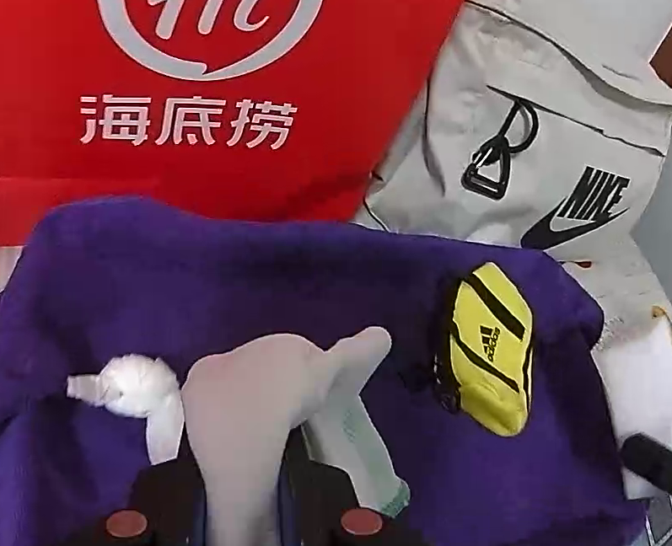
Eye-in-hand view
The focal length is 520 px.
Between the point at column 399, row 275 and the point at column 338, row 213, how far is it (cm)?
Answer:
about 5.1 centimeters
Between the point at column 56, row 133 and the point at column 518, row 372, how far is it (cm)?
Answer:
about 28.6 centimeters
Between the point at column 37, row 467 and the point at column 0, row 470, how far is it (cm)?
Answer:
about 1.5 centimeters
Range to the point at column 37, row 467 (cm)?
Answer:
about 15.7 centimeters
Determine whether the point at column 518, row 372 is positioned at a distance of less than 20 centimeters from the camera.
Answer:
no
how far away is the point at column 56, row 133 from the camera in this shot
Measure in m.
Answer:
about 0.194 meters
